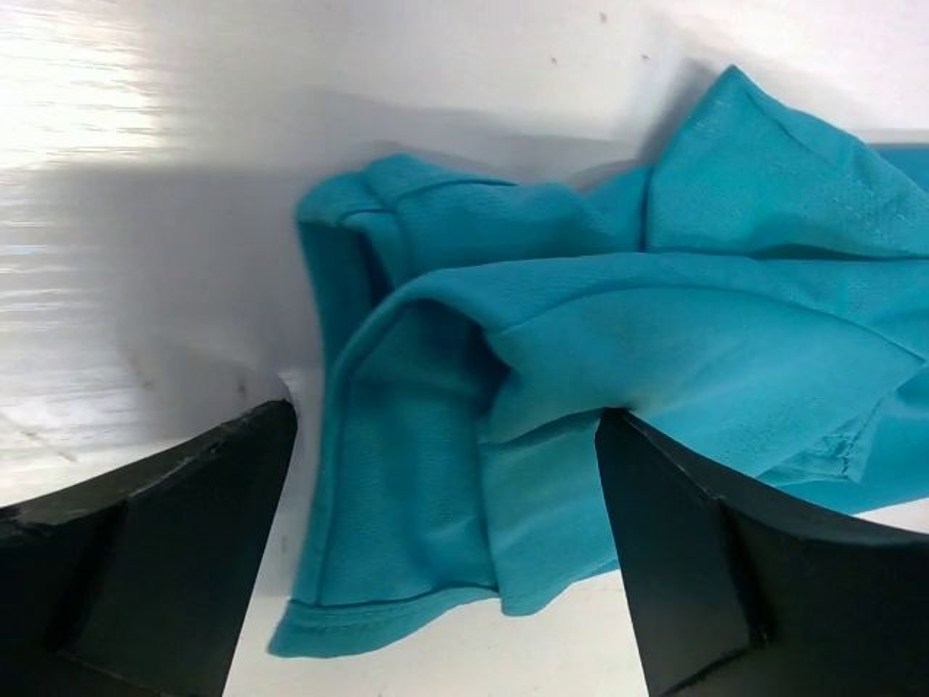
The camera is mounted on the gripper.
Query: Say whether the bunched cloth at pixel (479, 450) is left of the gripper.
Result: No
